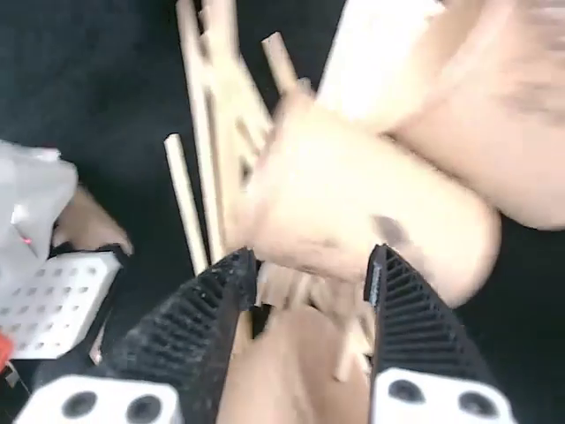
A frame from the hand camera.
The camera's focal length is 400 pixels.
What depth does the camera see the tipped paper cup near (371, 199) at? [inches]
Roughly 5.2 inches from the viewpoint.
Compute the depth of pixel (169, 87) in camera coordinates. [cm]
Its depth is about 20.5 centimeters.
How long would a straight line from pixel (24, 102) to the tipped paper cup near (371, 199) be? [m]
Looks like 0.185 meters.
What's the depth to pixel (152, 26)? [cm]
I'd estimate 20.1 centimeters.
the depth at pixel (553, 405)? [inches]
It's roughly 8.8 inches from the lens.
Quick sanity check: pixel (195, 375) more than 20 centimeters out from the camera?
No
